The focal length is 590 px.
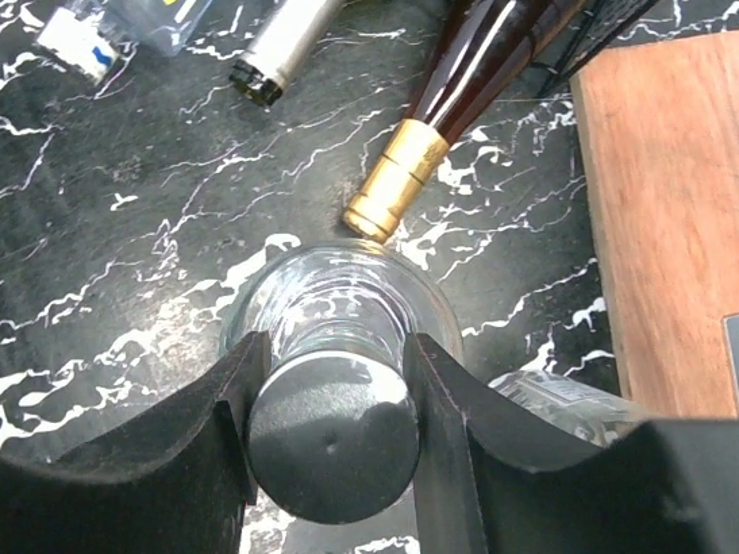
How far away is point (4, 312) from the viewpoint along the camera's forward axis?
33.3cm

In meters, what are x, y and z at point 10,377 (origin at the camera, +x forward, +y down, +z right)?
(0.334, 0.059, -0.211)

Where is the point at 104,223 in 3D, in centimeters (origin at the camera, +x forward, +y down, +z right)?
(33.8, -3.2, -15.6)

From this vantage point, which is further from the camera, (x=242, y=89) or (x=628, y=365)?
(x=628, y=365)

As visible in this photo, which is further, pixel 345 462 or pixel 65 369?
pixel 65 369

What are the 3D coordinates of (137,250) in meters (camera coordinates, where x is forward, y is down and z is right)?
(0.340, -0.016, -0.137)

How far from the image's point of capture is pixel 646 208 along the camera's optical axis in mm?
356

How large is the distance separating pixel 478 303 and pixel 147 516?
0.317m

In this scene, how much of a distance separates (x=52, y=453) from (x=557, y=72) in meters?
0.373

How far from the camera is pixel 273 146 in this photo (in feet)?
1.138

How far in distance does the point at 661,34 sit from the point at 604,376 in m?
0.217

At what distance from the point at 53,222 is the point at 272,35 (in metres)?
0.170

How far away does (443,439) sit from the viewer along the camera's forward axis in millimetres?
88

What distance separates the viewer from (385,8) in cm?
35.3

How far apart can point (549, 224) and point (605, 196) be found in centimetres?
3.6

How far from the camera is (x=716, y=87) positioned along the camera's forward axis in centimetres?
35.9

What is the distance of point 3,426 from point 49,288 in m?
0.085

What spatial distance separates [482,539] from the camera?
63mm

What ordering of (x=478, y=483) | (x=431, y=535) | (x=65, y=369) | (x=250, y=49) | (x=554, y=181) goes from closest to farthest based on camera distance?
1. (x=478, y=483)
2. (x=431, y=535)
3. (x=250, y=49)
4. (x=65, y=369)
5. (x=554, y=181)

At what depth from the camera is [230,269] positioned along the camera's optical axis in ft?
1.132

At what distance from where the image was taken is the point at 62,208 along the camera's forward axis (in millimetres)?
335

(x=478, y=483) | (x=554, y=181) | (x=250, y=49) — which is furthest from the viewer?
(x=554, y=181)

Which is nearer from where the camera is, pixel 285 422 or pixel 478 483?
pixel 478 483
